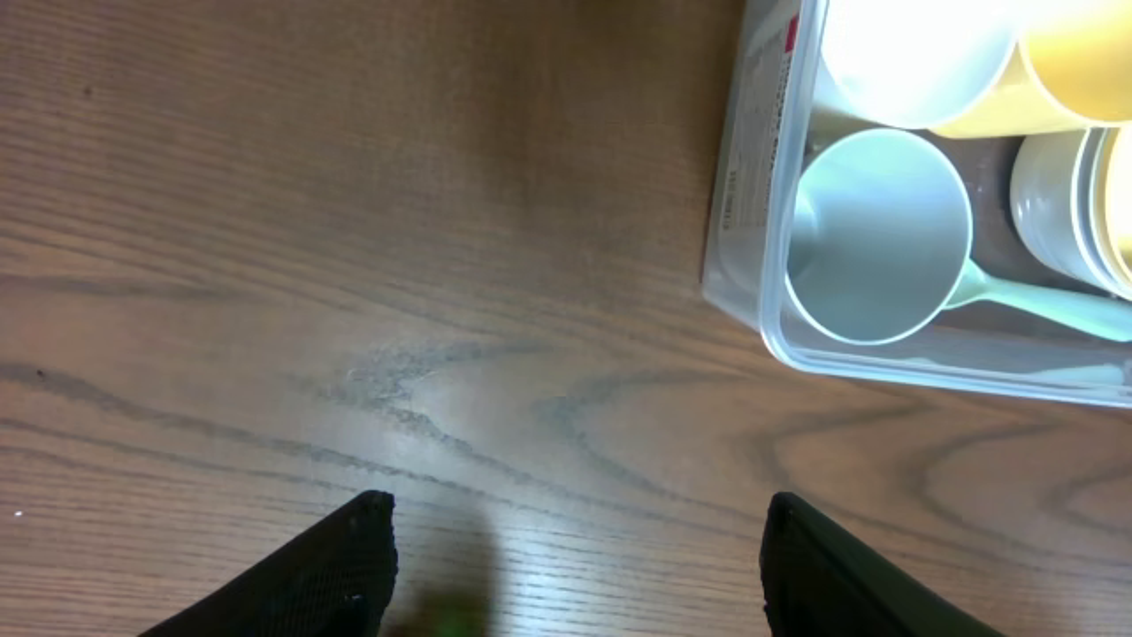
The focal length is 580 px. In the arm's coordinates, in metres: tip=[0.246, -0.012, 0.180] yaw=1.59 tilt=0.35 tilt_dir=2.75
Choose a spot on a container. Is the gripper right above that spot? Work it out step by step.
Container: pixel (993, 351)
Spot straight below the gripper: (512, 334)
Error right in the picture ≈ 0.262 m
Error up in the picture ≈ -0.012 m
Picture right, in the arm's axes = (cos(yaw), sin(yaw)) = (cos(1.59), sin(1.59)) = (-0.019, 1.000)
Picture up, in the arm's axes = (-sin(yaw), cos(yaw)) = (-1.000, -0.019)
Move = error right · picture right + error up · picture up = 0.262 · (-0.019, 1.000) + (-0.012) · (-1.000, -0.019) = (0.007, 0.262) m
New position = tip + move = (0.246, -0.012) + (0.007, 0.262) = (0.253, 0.250) m
Length of the move = √(0.007² + 0.262²) = 0.262 m
Lined up (within 0.02 m)? 0.262 ≥ 0.02, so no
